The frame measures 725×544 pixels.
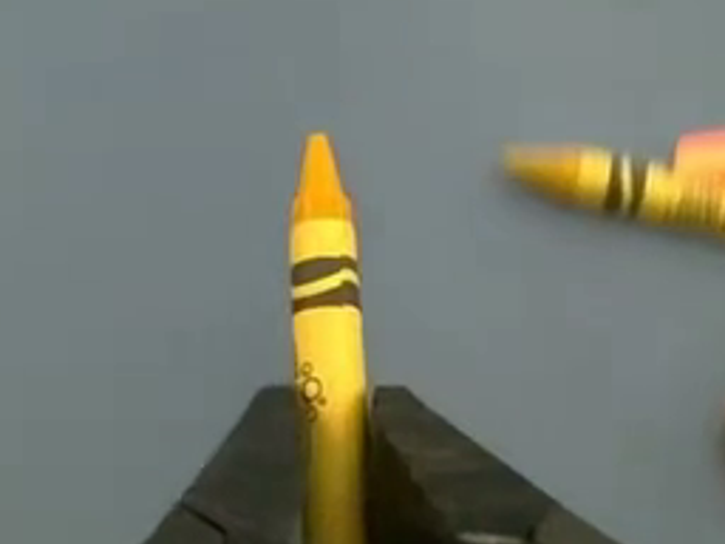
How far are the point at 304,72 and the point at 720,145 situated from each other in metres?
0.080

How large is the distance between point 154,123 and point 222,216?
0.083ft

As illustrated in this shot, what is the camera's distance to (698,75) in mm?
196

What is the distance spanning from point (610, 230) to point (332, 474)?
9.6cm

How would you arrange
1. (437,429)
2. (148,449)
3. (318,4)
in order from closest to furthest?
(437,429)
(148,449)
(318,4)

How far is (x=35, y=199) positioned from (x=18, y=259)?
1.3cm

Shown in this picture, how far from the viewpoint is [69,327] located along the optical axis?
6.10 inches

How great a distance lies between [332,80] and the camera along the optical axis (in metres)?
0.186

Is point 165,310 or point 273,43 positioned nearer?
point 165,310

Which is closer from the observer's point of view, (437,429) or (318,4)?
(437,429)

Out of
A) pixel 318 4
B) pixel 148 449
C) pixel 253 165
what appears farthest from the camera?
pixel 318 4

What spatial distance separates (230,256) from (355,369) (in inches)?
2.49

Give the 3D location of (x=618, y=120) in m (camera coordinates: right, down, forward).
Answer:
(0.049, -0.030, 0.188)

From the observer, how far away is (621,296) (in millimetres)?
169

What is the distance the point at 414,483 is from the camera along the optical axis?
82 millimetres

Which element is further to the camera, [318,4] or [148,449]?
[318,4]

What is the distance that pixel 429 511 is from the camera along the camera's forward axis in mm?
78

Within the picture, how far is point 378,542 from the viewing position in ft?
0.309

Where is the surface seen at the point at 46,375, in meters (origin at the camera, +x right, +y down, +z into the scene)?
(-0.054, 0.018, 0.150)

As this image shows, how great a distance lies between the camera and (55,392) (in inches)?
5.87

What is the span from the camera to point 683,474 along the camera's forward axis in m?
0.155

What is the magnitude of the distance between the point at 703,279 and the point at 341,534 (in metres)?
0.103

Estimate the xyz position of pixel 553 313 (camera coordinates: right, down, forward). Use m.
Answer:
(0.033, 0.007, 0.166)
